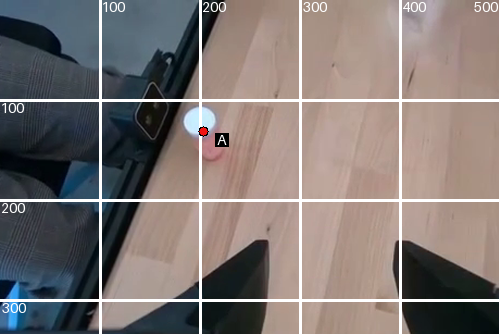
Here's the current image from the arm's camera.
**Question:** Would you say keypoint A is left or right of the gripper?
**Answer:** Left

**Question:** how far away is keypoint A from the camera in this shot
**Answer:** Approx. 294 mm

